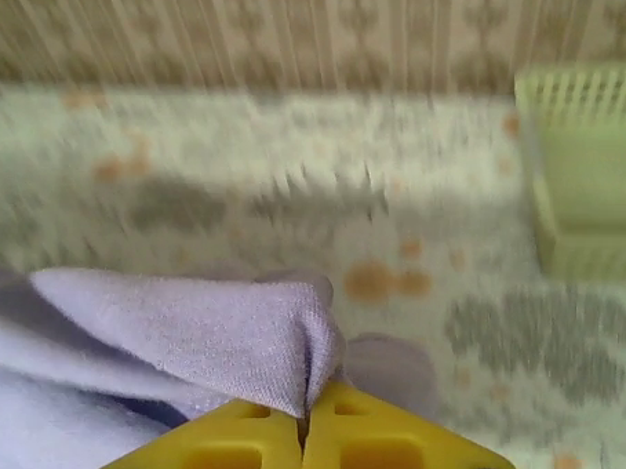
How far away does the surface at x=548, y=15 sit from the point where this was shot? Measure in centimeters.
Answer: 57.2 centimeters
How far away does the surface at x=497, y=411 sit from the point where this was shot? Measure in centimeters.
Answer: 43.3 centimeters
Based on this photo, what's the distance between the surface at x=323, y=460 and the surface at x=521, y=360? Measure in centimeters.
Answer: 42.9 centimeters
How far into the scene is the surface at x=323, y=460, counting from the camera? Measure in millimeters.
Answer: 68 millimeters
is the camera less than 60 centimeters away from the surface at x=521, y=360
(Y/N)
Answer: Y
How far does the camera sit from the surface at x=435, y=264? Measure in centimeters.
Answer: 52.0 centimeters
